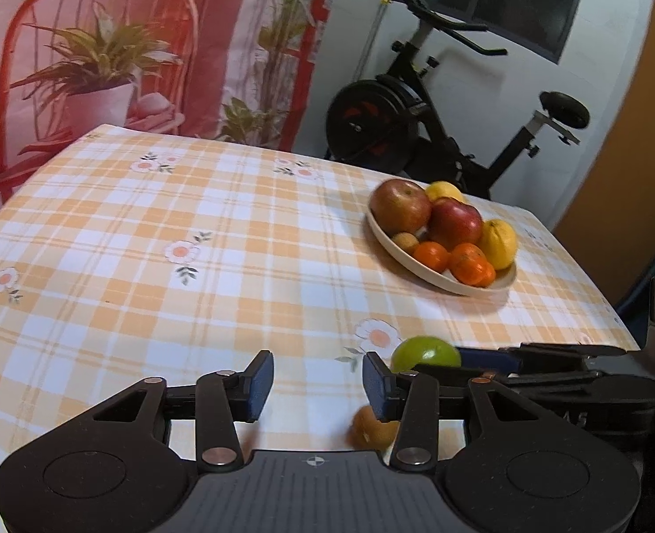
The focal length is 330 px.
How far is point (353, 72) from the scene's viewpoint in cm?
150.8

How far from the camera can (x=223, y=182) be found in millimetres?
365

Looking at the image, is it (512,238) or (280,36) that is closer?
(512,238)

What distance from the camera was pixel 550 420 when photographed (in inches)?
2.41

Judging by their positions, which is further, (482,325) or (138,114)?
(138,114)

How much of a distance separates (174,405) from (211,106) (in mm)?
777

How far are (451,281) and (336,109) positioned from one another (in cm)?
137.9

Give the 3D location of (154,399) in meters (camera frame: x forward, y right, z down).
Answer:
(0.077, -0.047, 0.036)

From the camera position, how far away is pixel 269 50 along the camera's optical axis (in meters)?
0.729

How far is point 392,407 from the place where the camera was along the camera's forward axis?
101 millimetres

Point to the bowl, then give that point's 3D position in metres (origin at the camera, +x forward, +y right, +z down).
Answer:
(447, 281), at (0.290, 0.110, 0.013)

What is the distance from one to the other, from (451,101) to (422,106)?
0.295 meters

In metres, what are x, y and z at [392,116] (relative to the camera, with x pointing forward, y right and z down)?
(1.267, 0.273, -0.629)

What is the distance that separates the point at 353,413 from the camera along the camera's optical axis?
196mm

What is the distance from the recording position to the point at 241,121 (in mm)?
808

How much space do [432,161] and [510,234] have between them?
3.434 feet

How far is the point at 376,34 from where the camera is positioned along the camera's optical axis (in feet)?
4.645

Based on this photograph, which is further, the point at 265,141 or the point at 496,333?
the point at 265,141
